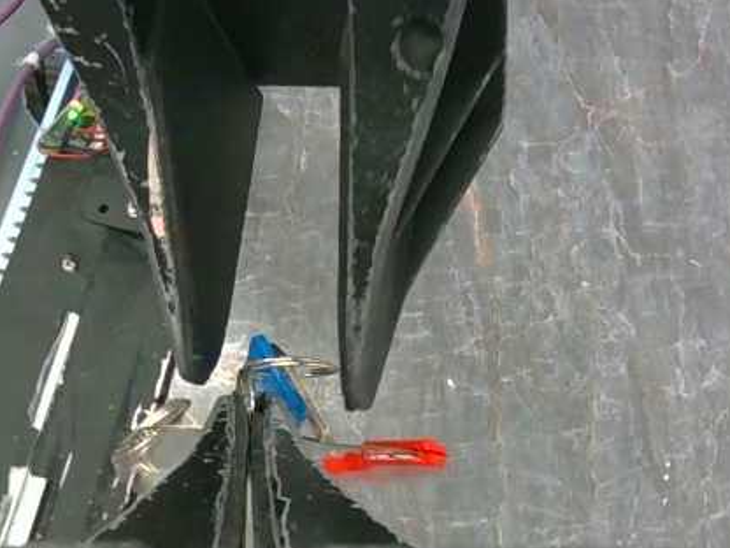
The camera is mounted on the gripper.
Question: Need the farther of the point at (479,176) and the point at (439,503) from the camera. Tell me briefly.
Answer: The point at (479,176), it's more distant.

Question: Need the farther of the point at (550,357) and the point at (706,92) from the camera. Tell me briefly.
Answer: The point at (706,92), it's more distant.

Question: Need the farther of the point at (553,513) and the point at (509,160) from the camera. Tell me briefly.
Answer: The point at (509,160), it's more distant.

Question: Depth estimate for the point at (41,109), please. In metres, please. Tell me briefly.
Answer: 0.483 m from the camera.

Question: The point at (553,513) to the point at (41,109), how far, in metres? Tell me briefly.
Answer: Just about 0.404 m.

